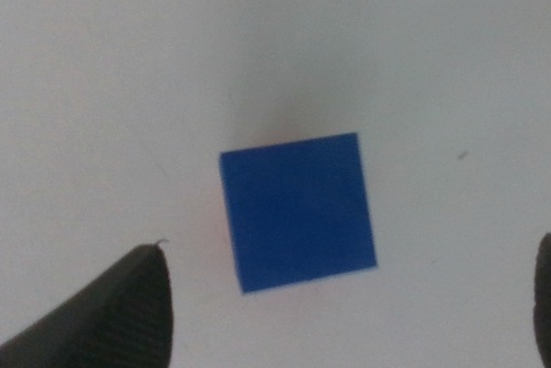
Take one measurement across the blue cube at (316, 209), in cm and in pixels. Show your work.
Actual size: about 5.0 cm
Edge pixels: (228, 224), (367, 201)
Size in the image = sqrt((367 - 228)^2 + (224 - 201)^2) = 141 px
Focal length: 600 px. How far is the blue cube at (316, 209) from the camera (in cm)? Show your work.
Depth = focal length * actual size / size in the image = 600 * 5.0 / 141 = 21.3 cm
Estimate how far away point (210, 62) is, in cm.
34.4
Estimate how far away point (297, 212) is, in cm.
21.2
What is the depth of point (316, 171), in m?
0.21
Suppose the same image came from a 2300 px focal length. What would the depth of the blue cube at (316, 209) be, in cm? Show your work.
Depth = focal length * actual size / size in the image = 2300 * 5.0 / 141 = 81.6 cm
